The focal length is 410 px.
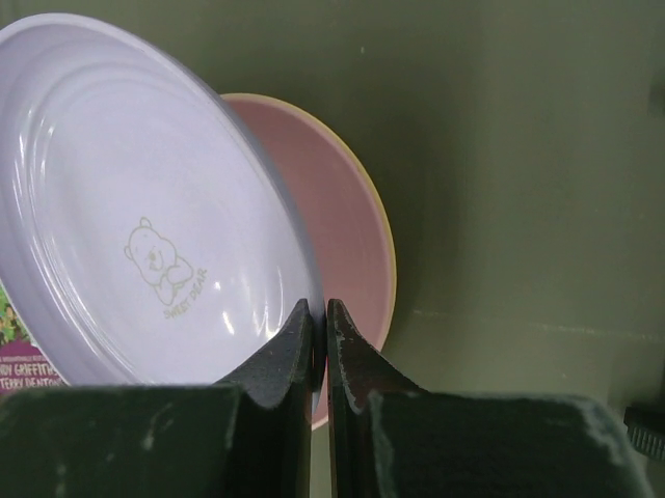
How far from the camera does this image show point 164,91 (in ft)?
0.463

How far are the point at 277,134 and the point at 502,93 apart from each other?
118mm

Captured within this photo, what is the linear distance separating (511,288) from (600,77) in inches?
4.16

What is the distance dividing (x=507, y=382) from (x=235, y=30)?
260mm

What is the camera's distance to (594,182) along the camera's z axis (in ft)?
0.616

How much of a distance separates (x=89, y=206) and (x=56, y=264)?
0.144 ft

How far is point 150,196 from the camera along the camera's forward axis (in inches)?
6.75

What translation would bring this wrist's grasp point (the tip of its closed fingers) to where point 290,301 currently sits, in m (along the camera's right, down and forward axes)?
(-0.012, -0.002, 0.005)

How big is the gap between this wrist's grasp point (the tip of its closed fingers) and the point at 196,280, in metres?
0.064

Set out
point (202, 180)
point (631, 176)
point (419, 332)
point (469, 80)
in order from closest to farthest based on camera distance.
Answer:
point (202, 180)
point (631, 176)
point (469, 80)
point (419, 332)

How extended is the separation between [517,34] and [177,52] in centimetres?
21.0

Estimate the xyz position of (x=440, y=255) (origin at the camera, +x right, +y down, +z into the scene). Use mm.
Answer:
(58, 2, 220)

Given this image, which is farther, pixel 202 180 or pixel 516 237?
pixel 516 237

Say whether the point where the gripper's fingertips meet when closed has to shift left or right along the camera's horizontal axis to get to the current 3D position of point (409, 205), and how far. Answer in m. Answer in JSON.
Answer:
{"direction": "right", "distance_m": 0.046}

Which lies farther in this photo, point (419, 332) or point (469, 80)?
point (419, 332)

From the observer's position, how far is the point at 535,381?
0.686 ft

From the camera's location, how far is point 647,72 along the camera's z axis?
0.175 m

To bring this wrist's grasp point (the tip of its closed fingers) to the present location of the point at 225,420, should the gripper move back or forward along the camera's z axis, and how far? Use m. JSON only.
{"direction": "back", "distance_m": 0.117}

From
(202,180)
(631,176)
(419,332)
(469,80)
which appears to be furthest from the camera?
(419,332)

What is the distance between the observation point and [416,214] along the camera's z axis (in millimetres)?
222

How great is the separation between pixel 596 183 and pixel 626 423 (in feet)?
0.378

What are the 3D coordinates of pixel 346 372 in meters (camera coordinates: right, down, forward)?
(0.003, 0.024, 0.082)

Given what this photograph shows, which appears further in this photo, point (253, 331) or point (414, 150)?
point (414, 150)

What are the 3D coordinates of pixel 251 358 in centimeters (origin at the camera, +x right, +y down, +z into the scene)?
(-1.8, 2.4, 9.1)

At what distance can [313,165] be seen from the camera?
0.746ft

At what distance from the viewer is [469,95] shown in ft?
0.670

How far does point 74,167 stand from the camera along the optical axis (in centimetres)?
18.0
